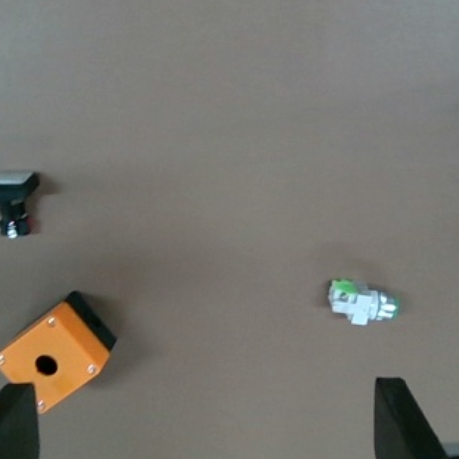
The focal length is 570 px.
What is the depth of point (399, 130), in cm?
54.1
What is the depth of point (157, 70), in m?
0.536
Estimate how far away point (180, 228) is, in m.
0.565
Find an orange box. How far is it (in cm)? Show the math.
Location: (58, 354)
Opposite edges: (33, 324), (82, 384)
Size in the image = sqrt((82 - 33)^2 + (384 - 324)^2) = 77 px
Actual size: about 7.2 cm
Depth = focal length * actual size / size in the image = 570 * 7.2 / 77 = 53.3 cm
